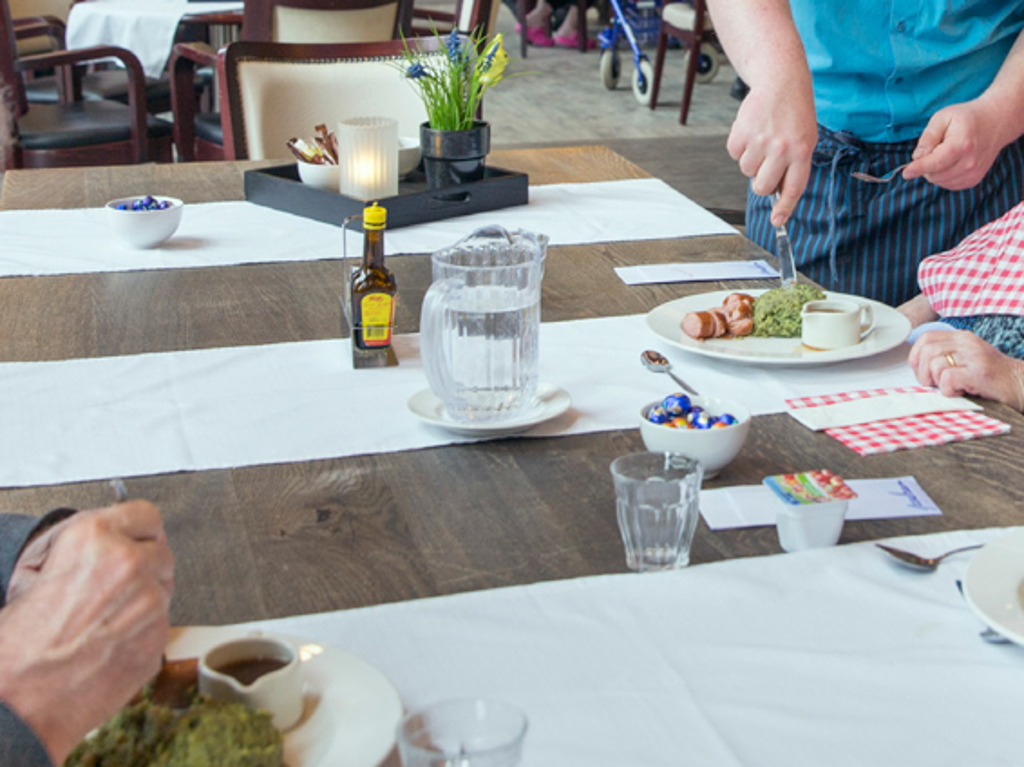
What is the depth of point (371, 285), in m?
1.923
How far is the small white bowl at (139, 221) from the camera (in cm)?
246.9
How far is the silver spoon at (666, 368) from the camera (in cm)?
191.5
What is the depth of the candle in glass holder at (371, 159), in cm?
262.7
